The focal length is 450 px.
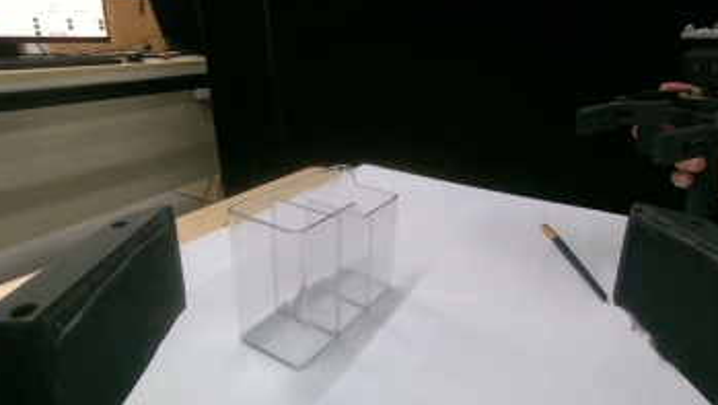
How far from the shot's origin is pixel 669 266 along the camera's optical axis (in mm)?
74

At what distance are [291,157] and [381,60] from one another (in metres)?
0.501

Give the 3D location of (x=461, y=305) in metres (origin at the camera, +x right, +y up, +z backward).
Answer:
(0.084, -0.084, -0.369)

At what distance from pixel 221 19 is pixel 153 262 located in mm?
1355

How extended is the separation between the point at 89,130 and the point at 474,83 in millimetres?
1181

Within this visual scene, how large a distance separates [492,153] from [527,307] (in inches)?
26.26

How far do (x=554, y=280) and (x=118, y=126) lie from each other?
1.479 meters

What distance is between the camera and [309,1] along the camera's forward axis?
1.293 metres

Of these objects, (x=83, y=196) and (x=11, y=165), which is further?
(x=83, y=196)

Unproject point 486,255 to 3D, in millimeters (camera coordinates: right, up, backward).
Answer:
(127, -53, -447)

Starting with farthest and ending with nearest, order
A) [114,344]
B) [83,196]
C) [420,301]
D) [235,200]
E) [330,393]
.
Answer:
[83,196] > [235,200] > [420,301] > [330,393] > [114,344]

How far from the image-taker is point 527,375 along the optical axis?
297mm

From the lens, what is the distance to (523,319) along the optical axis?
352 mm

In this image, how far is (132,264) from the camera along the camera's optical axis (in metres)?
0.072

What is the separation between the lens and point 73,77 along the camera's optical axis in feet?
3.539

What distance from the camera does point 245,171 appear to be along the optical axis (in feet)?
4.896

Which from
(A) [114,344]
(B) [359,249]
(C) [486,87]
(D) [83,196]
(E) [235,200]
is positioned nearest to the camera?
(A) [114,344]

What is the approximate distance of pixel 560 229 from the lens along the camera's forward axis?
1.664 feet

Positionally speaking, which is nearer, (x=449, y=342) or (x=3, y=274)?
(x=449, y=342)

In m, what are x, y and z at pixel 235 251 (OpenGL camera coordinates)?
(-0.080, -0.032, -0.290)

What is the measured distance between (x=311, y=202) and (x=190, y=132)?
1510mm

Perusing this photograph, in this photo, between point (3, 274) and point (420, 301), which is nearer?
point (420, 301)

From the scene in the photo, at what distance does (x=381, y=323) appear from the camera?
1.128 ft
